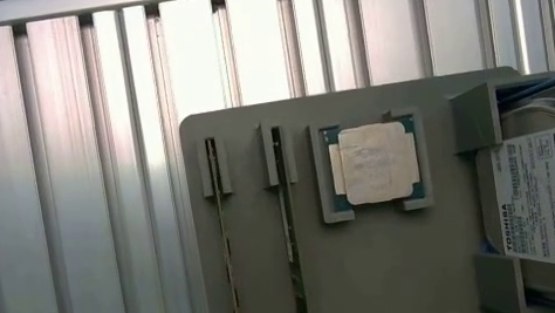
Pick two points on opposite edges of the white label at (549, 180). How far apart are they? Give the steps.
True size: about 6.2 cm
Endpoints: (549, 130), (549, 262)
Size in pixels = 262 - 130 = 132 px
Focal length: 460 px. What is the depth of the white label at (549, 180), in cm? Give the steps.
Distance = focal length * true size / size in pixels = 460 * 6.2 / 132 = 21.6 cm
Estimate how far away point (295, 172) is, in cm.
24.9
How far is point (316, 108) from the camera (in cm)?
27.1
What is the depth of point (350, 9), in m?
0.28
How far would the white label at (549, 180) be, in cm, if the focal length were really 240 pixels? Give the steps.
Distance = focal length * true size / size in pixels = 240 * 6.2 / 132 = 11.3 cm
